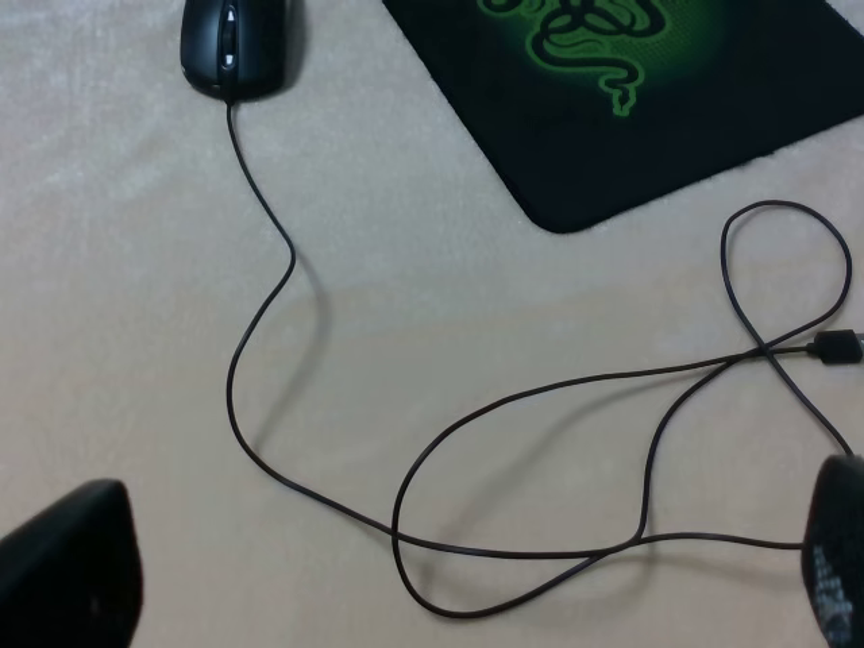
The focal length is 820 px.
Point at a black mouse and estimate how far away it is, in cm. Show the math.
Location: (232, 39)
Endpoints: (181, 51), (285, 51)
Size in pixels = 285 − 181 = 104 px
Actual size ≈ 5.7 cm
Depth = focal length × actual size ÷ size in pixels = 820 × 5.7 ÷ 104 = 44.9 cm
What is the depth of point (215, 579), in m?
0.33
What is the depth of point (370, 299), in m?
0.40
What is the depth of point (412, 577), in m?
0.33
